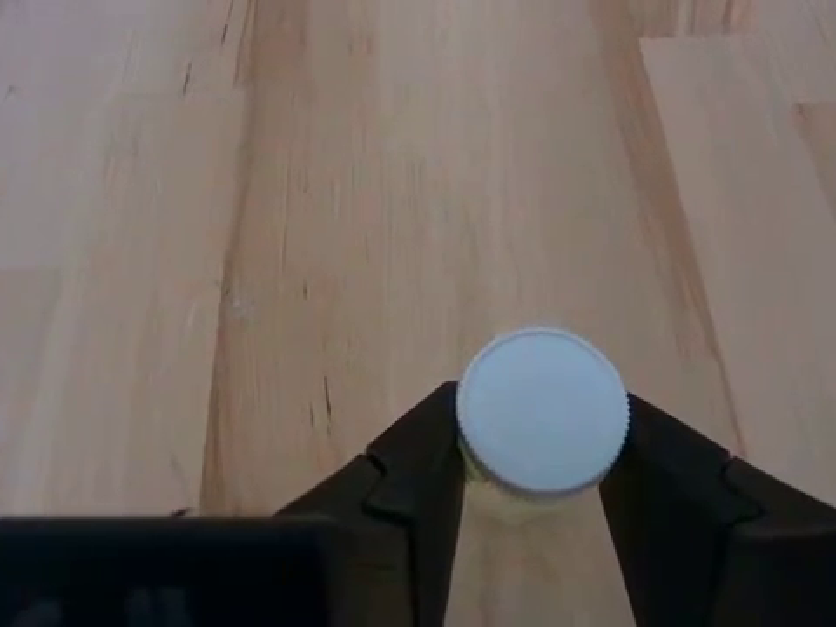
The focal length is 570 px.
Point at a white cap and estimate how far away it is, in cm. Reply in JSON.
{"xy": [540, 391], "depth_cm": 8.5}
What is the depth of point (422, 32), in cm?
20.1
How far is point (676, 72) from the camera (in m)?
0.196
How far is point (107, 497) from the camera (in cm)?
13.8
